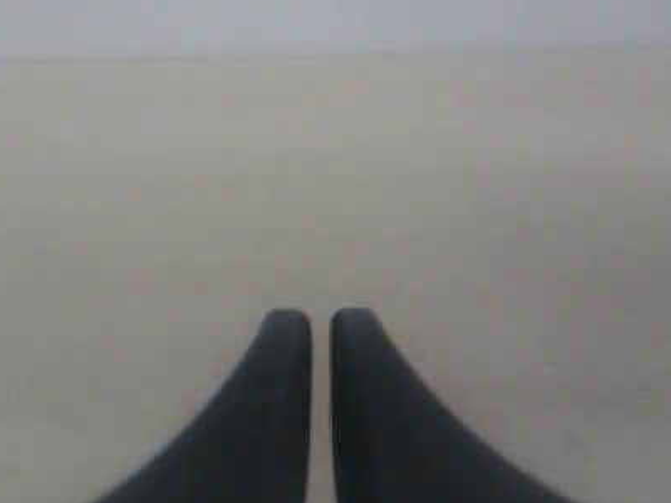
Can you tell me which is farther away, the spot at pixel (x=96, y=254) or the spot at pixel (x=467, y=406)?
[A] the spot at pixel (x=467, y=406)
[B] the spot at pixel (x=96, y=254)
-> B
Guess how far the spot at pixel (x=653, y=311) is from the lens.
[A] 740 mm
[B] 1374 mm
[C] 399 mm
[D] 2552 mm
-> C
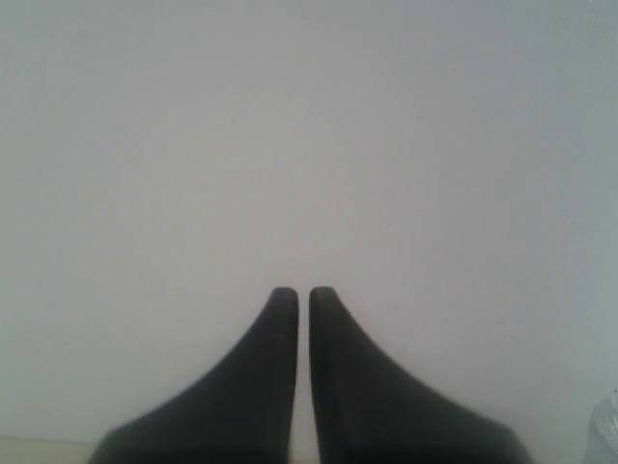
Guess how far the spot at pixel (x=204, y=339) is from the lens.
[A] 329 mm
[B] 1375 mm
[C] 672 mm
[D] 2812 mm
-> C
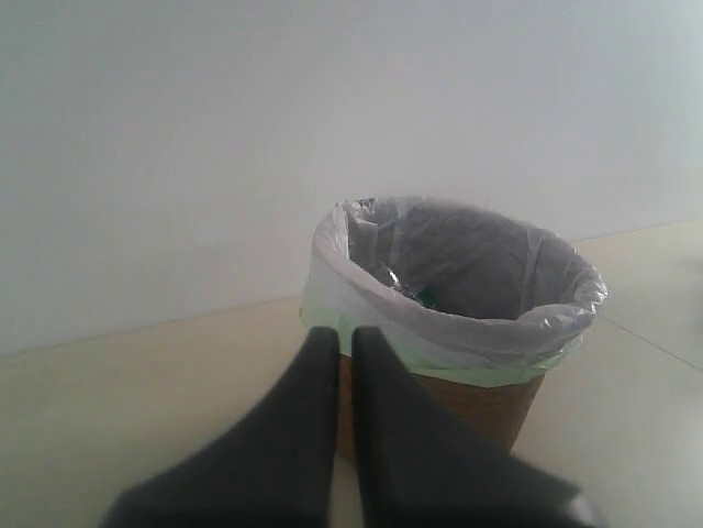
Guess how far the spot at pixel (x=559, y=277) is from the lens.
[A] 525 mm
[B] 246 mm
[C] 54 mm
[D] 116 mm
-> A
